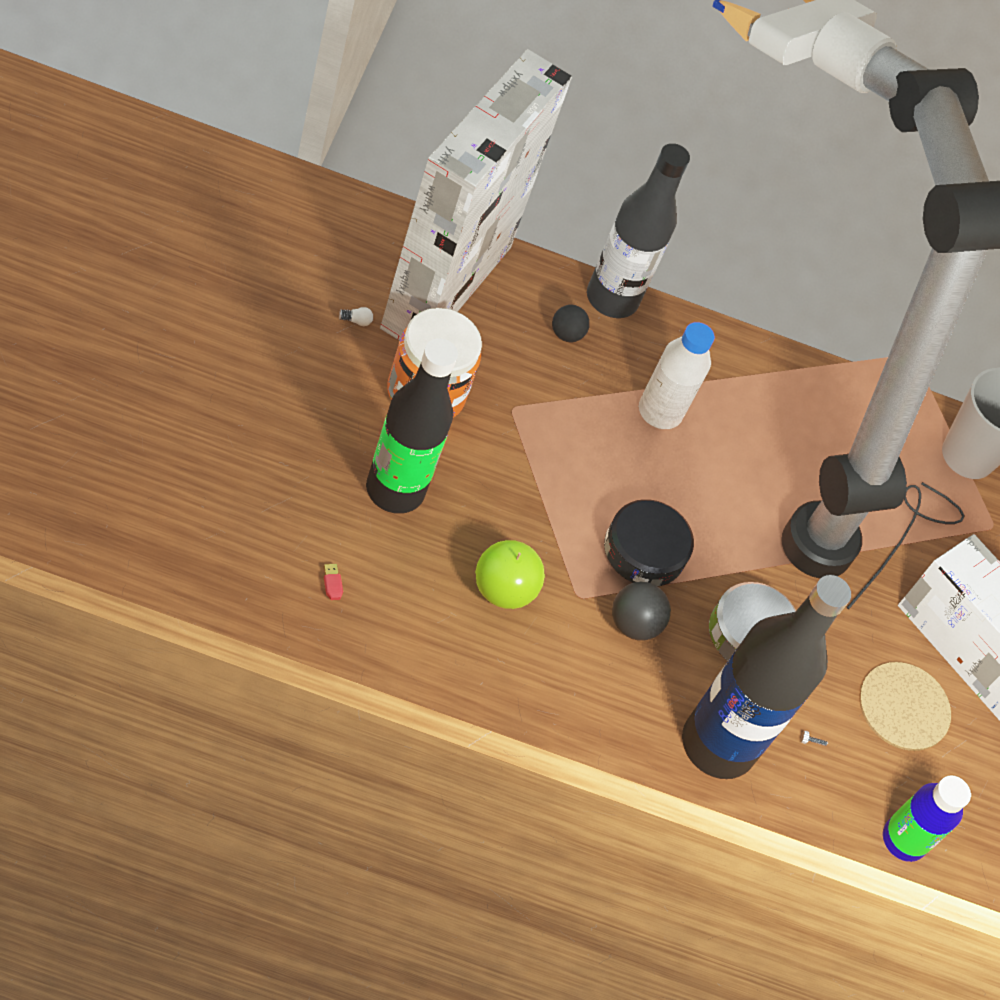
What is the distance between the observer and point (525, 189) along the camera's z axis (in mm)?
2015

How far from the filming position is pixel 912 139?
3728mm

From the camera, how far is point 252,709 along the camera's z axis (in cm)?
149.7

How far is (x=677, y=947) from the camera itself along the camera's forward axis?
163.9 centimetres

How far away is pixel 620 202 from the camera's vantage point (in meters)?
3.48

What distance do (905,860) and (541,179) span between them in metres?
1.89

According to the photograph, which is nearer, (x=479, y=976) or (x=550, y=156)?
(x=479, y=976)

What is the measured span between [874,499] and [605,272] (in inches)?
15.42

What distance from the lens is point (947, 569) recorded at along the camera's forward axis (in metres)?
1.91

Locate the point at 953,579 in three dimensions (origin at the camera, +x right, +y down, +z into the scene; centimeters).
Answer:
(44.2, 7.8, 190.5)

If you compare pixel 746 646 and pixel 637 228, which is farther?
pixel 637 228

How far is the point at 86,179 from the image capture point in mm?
2046

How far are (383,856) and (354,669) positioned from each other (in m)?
0.22

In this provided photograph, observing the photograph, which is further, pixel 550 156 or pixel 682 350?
pixel 550 156

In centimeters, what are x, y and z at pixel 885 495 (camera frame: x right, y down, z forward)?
(37.1, -0.4, 187.8)

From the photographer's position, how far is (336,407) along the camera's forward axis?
6.449 feet

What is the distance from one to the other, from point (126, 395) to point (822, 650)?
726 mm
